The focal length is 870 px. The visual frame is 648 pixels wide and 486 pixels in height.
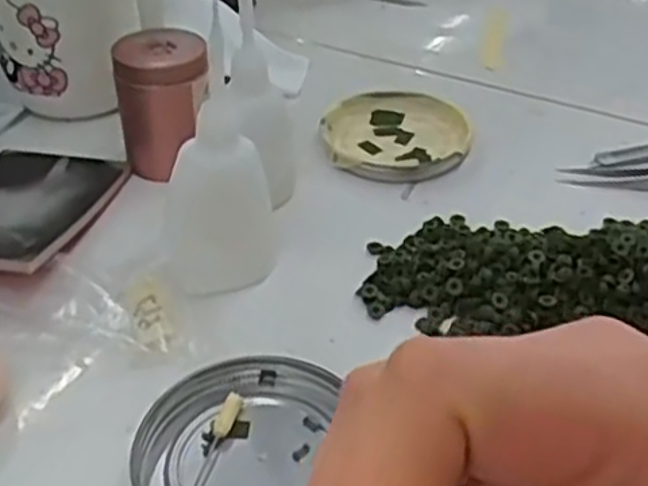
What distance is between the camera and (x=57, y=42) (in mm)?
451

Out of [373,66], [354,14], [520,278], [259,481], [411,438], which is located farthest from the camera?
[354,14]

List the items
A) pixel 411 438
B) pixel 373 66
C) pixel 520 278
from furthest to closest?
pixel 373 66 > pixel 520 278 > pixel 411 438

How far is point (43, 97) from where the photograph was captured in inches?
18.57

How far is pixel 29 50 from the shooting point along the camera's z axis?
17.94 inches

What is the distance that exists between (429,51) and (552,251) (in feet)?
1.017

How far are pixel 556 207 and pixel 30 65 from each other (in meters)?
0.283

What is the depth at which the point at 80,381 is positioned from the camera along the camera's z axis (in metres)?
0.326

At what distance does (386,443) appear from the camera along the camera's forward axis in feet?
0.419

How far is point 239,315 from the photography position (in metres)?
0.363

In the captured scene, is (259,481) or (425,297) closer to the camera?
(259,481)

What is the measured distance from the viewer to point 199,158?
0.345 metres

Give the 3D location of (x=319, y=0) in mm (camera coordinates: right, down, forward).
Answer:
(-4, -180, 633)

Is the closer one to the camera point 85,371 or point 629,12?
point 85,371

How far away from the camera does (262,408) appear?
1.062ft

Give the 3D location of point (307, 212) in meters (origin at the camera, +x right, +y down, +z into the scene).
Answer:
(-0.008, -0.015, 0.426)

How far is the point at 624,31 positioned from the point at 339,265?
0.387 m

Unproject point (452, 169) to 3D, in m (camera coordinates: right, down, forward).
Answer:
(0.067, -0.038, 0.445)

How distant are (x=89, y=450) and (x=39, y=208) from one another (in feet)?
0.434

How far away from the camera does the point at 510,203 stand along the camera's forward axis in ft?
1.437

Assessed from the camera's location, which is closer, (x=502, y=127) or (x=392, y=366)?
(x=392, y=366)

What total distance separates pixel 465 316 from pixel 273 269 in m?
0.088

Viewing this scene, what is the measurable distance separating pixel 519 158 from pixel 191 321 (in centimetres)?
20.3
